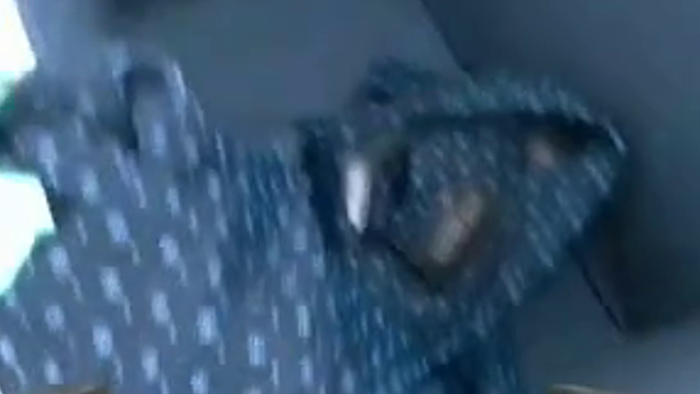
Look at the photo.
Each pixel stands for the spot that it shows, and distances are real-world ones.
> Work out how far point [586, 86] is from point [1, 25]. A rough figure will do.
36cm
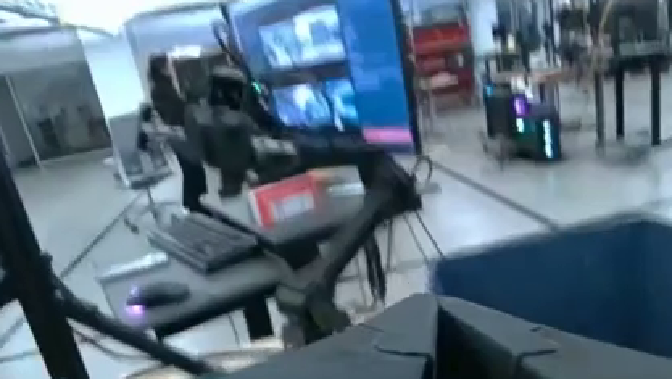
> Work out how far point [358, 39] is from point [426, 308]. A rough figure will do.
116cm
